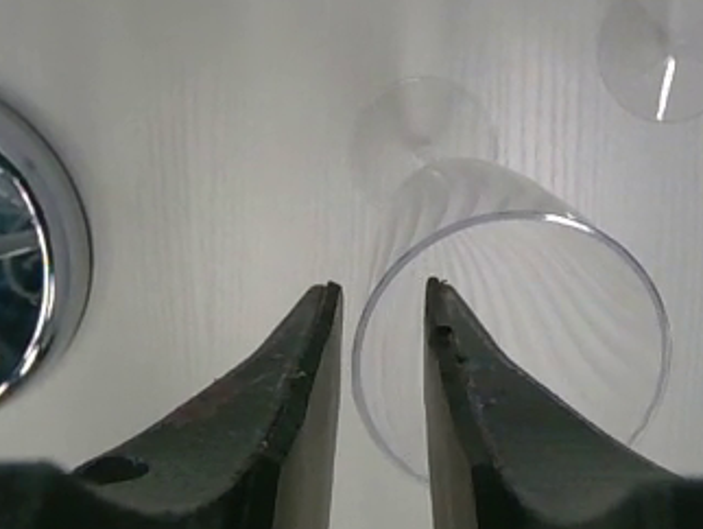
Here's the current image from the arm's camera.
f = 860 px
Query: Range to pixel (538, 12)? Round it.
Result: 13 inches
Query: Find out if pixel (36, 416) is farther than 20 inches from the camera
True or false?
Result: false
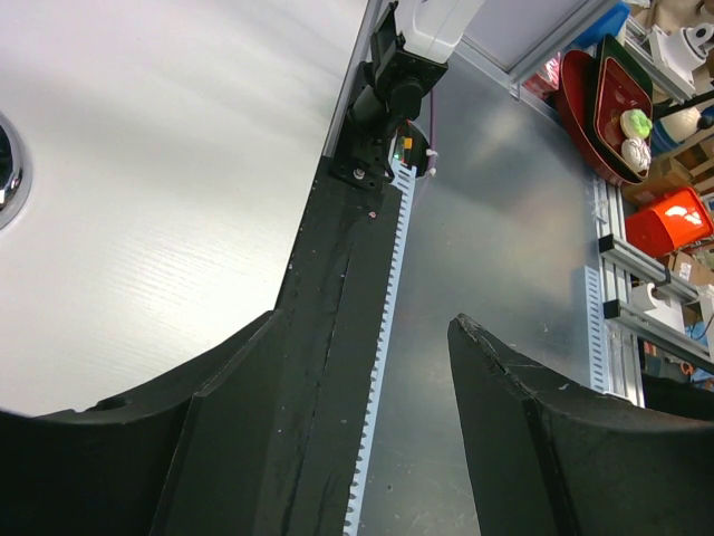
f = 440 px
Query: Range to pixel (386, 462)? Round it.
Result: 17 inches
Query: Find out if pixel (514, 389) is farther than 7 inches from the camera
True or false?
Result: false
